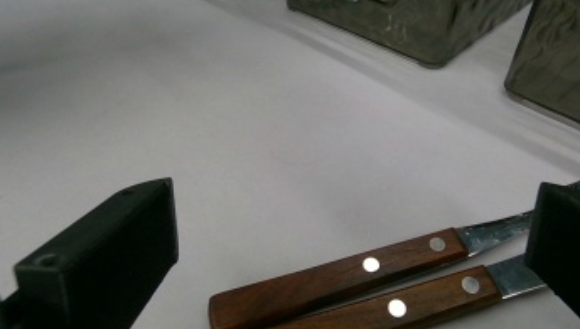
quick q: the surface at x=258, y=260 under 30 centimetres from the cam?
Yes
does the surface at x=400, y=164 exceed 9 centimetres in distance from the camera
Yes
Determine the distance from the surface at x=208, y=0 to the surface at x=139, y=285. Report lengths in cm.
31.3 centimetres
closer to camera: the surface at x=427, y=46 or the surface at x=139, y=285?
The surface at x=139, y=285
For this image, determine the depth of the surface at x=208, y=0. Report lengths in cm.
33.4 centimetres
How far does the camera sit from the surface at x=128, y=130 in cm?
22.3 centimetres
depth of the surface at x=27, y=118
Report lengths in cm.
24.8 centimetres
